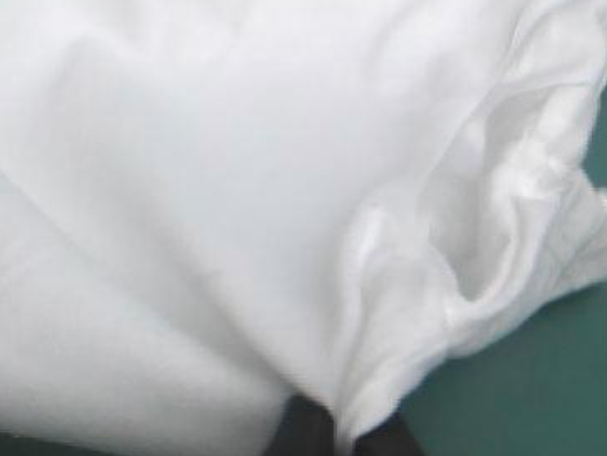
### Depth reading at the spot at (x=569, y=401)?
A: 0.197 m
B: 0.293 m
B

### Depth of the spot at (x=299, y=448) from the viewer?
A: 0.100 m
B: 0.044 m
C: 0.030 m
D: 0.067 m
A

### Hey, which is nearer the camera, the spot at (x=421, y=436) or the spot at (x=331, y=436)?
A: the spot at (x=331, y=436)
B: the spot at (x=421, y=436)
A

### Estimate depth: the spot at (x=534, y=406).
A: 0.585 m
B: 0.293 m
B

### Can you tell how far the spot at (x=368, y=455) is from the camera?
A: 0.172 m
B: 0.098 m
B

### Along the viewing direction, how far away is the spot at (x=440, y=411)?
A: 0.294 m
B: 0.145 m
A

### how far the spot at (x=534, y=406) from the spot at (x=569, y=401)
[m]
0.013 m

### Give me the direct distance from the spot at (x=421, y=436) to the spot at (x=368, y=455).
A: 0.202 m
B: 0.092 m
A

